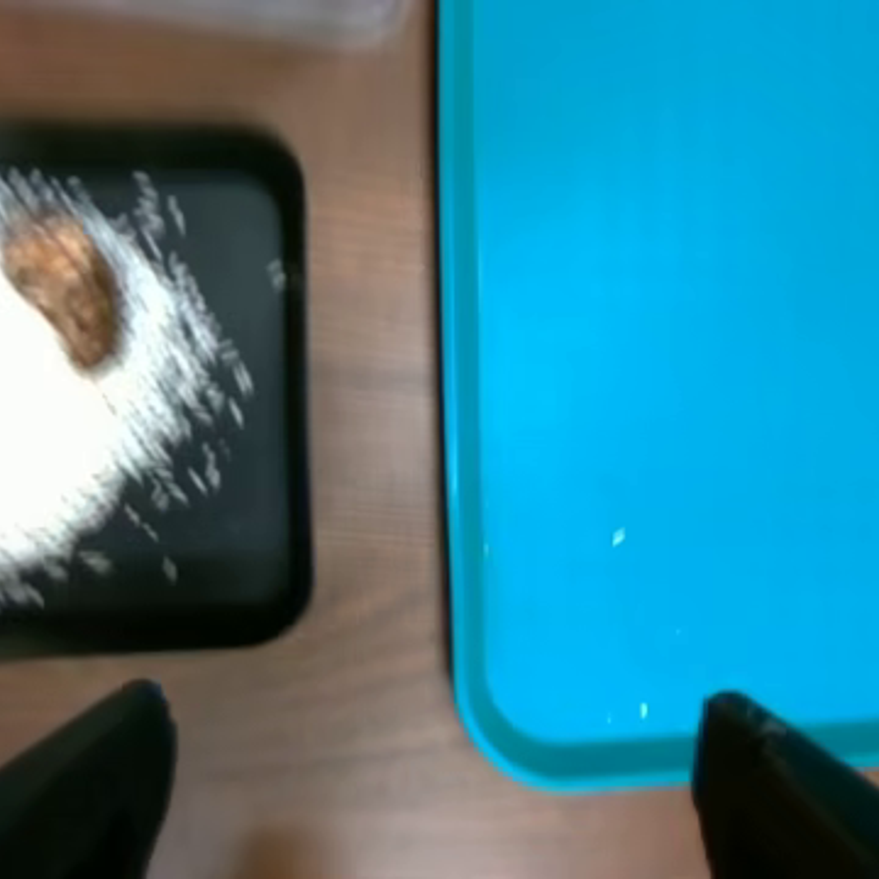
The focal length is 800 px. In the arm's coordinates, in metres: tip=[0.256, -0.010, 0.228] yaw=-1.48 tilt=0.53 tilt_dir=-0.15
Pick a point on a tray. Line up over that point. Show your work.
Tray: at (784, 198)
Spot straight below the gripper: (355, 557)
Gap right in the image ≈ 0.184 m
Gap up in the image ≈ 0.156 m
Image right, in the arm's axes = (cos(yaw), sin(yaw)) = (cos(-1.48), sin(-1.48)) = (0.091, -0.996)
Image up, in the arm's axes = (-sin(yaw), cos(yaw)) = (0.996, 0.091)
Move = gap right × image right + gap up × image up = 0.184 × (0.091, -0.996) + 0.156 × (0.996, 0.091) = (0.172, -0.169) m
Target = tip + move = (0.256, -0.010) + (0.172, -0.169) = (0.428, -0.179) m
Length of the move = √(0.172² + (-0.169)²) = 0.241 m
Lined up before the move (within 0.02 m)? 0.241 ≥ 0.02, so no
